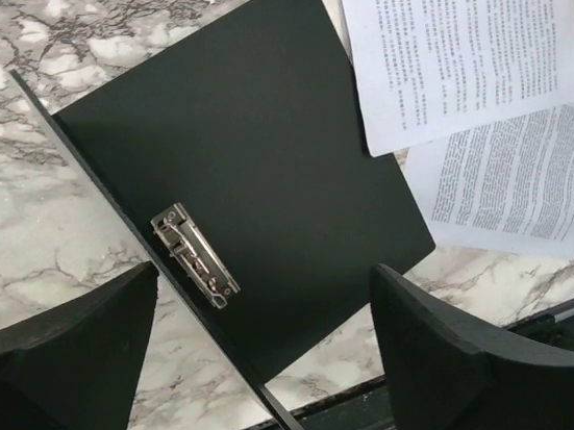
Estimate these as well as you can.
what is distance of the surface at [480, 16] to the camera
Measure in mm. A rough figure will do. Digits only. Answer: 421
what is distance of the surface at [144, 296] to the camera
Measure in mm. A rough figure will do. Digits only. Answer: 133
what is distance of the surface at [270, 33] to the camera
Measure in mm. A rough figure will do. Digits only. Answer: 347
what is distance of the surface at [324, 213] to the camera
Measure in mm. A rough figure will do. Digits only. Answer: 390
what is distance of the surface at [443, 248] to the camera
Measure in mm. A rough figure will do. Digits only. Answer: 457
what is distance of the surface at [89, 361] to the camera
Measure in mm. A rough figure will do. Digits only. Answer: 95
